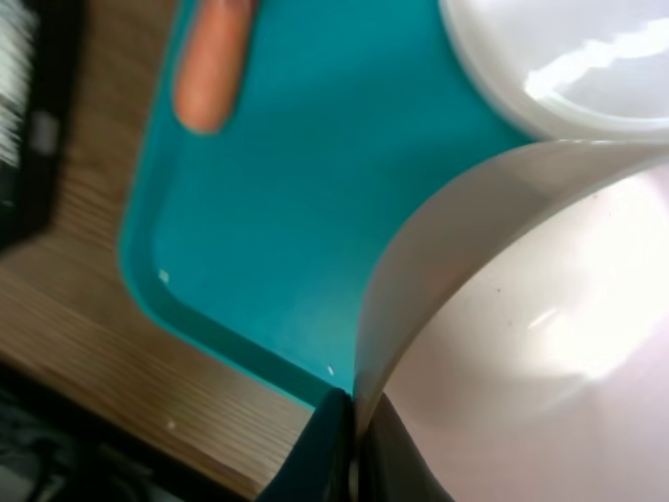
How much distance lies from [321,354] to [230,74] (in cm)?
16.9

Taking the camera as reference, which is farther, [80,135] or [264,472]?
[264,472]

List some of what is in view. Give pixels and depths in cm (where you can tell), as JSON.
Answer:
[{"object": "white dish", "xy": [594, 63], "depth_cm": 19.0}, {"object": "teal tray", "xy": [289, 209], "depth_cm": 26.1}, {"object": "pale pink bowl", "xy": [581, 321]}]

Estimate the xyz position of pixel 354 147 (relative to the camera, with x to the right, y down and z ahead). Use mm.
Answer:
(11, -55, 240)

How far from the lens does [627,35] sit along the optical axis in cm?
18.5

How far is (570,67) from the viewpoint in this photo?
0.192 m

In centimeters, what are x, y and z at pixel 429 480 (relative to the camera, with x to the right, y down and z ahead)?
(1.2, 3.0, 5.8)

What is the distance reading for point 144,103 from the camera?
0.269m

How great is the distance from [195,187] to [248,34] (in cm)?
9.3

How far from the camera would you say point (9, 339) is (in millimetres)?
362

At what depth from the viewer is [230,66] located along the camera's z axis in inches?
8.90

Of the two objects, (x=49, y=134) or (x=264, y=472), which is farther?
(x=264, y=472)

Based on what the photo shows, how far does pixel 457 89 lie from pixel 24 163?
0.789ft

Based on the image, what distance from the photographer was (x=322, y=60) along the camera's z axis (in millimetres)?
231

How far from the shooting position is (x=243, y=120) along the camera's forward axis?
253mm

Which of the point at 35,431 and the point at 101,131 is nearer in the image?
the point at 101,131

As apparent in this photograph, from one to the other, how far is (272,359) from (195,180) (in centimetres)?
12.0

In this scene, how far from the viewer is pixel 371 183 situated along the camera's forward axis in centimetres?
24.3
